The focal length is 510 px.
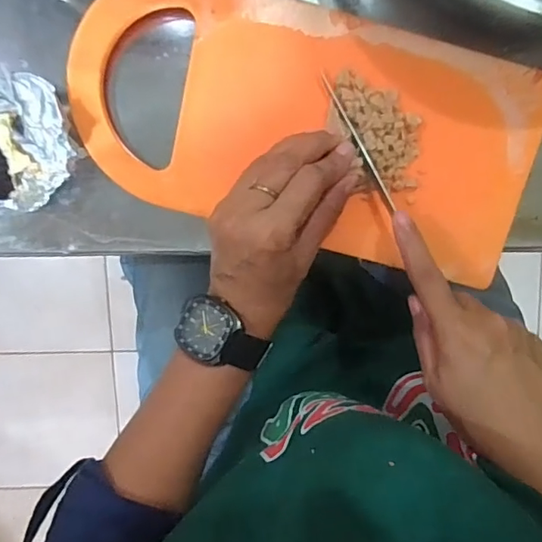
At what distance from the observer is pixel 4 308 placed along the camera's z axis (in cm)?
110.3

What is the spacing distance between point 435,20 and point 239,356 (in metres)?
0.28

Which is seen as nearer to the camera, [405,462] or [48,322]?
[405,462]

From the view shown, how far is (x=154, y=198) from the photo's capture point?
1.185ft

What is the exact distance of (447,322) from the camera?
29.6 centimetres

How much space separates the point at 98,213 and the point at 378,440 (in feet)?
0.80

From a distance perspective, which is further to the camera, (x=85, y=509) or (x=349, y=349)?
(x=349, y=349)

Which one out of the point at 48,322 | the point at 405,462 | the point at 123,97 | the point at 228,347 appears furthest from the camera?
the point at 48,322

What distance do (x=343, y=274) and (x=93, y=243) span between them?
284 millimetres

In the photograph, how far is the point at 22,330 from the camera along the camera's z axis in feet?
3.63

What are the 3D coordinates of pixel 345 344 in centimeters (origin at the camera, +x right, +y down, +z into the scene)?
(7.7, 7.5, 51.7)

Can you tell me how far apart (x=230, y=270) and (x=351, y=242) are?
9.0cm

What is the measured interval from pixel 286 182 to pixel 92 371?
3.069ft

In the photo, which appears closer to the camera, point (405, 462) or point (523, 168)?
point (405, 462)

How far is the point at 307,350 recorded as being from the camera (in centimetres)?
47.9

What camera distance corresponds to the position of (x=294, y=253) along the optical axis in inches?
12.95

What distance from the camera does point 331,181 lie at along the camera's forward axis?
314 mm

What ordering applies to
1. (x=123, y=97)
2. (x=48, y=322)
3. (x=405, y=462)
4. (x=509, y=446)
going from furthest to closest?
(x=48, y=322) → (x=123, y=97) → (x=509, y=446) → (x=405, y=462)

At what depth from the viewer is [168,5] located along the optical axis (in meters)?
0.34

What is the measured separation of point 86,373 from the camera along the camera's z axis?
1.11m

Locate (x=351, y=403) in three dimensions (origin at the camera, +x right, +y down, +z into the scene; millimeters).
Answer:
(50, 83, 310)

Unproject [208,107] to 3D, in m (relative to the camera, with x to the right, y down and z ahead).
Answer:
(-0.038, -0.102, 0.344)

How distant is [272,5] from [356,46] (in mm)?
58
